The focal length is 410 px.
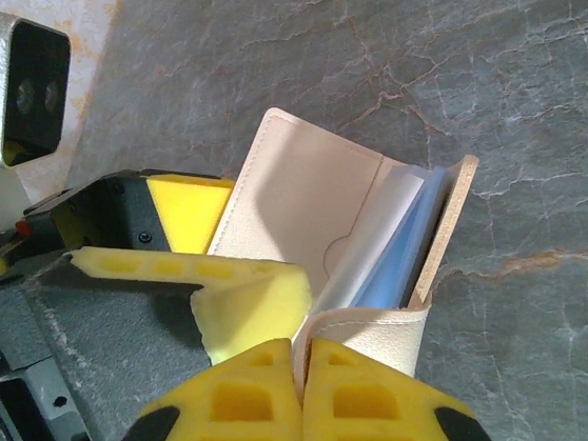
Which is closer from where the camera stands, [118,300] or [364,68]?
[118,300]

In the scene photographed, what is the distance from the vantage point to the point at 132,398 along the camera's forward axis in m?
0.10

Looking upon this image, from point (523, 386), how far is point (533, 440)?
0.054ft

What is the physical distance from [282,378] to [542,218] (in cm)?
12.0

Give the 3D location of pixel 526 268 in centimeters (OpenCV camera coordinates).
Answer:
(8.4, 1.7, 14.6)

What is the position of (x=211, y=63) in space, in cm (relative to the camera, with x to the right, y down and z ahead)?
(-6.7, -12.7, 33.1)

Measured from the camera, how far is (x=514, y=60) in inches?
6.41

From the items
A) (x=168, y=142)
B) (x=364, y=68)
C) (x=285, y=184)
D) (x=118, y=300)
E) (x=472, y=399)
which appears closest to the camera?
(x=118, y=300)

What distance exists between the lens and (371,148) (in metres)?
0.20

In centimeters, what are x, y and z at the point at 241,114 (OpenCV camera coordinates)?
(-3.6, -7.4, 28.7)

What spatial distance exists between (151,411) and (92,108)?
52.6 cm

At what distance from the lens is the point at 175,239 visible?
19.6 cm

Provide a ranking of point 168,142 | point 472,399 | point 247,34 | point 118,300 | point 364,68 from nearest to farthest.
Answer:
point 118,300 < point 472,399 < point 364,68 < point 247,34 < point 168,142

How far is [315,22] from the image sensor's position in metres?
0.25

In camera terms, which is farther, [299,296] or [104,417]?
[299,296]

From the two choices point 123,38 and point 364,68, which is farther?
point 123,38

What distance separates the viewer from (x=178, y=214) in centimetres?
19.4

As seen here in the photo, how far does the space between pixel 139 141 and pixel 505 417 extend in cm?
36.4

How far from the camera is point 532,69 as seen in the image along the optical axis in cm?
15.7

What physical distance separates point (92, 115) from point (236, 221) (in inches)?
15.90

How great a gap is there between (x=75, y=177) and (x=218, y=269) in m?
0.46

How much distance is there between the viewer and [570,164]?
0.14 metres

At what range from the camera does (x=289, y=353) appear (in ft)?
0.28
